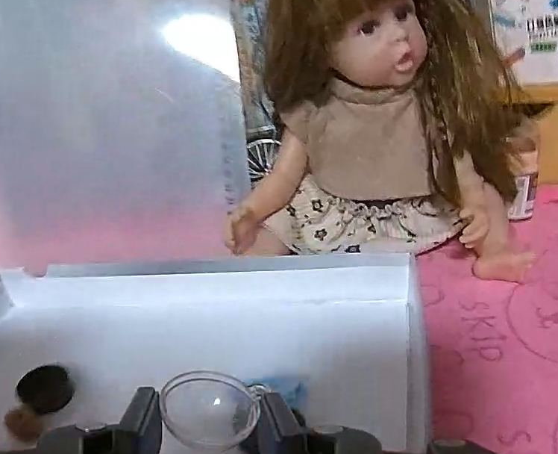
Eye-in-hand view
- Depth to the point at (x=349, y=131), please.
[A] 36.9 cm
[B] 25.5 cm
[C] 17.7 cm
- [A] 36.9 cm
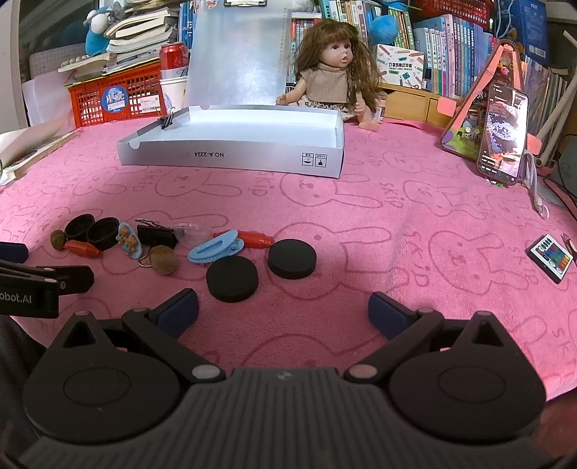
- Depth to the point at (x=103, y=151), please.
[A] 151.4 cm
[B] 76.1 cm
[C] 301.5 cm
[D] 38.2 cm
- [D] 38.2 cm
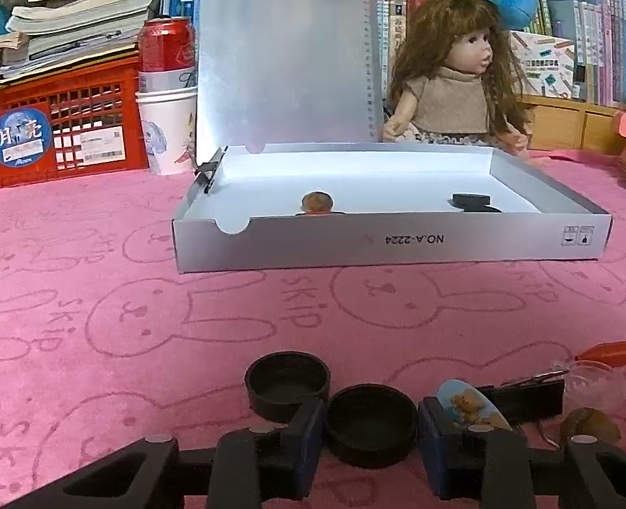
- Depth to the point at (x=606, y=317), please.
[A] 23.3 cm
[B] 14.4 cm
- [A] 23.3 cm
